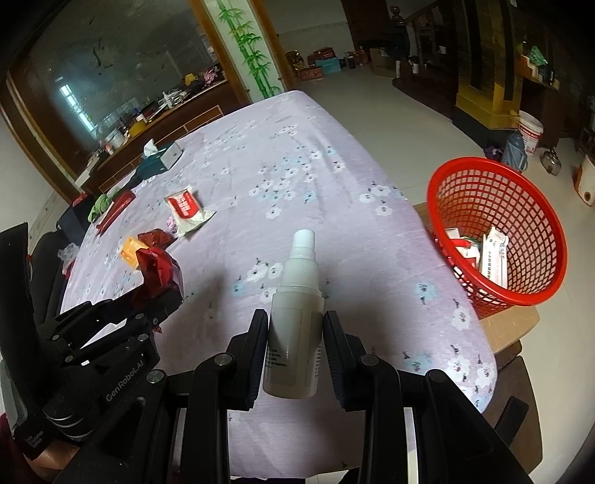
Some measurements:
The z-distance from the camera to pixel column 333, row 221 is 26.4 centimetres.
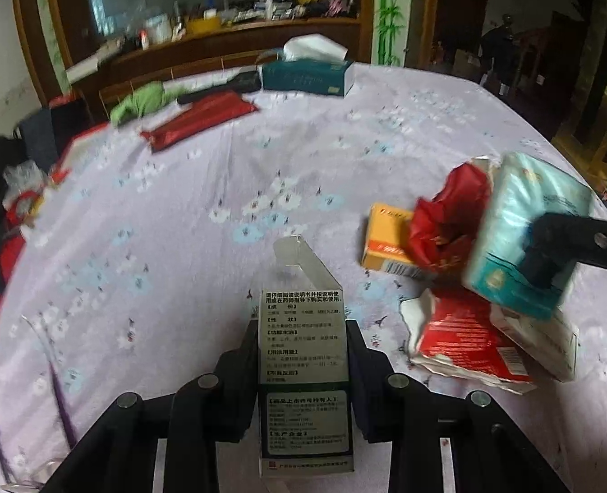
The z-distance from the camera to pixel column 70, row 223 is 24.9 centimetres.
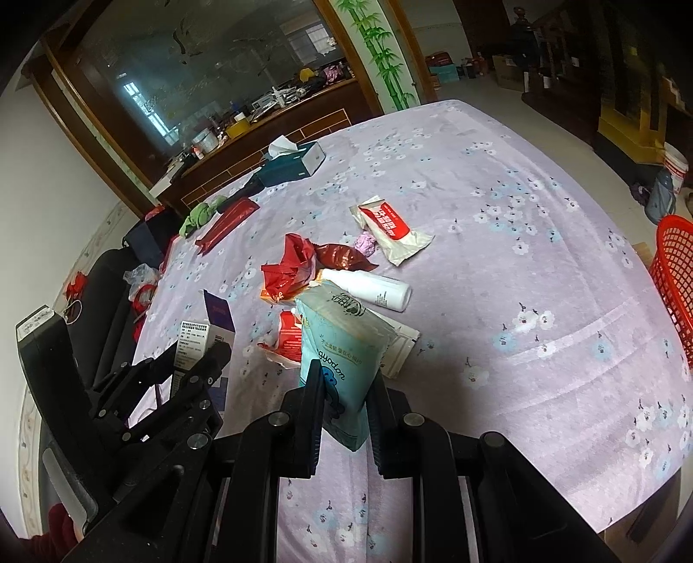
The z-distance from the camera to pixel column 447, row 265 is 27.6 centimetres.
